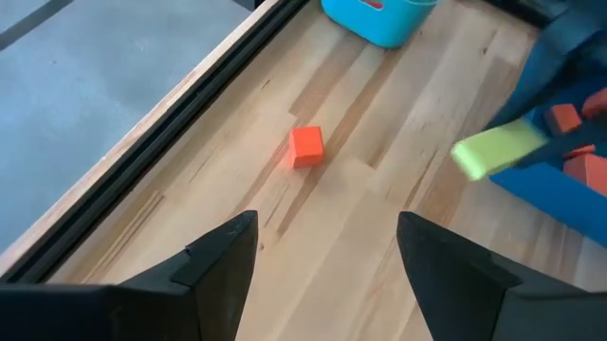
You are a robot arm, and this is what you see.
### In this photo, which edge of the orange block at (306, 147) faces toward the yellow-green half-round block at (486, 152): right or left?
right

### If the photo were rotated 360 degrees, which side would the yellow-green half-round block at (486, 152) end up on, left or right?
right

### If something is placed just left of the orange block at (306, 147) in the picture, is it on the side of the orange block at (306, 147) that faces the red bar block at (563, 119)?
no

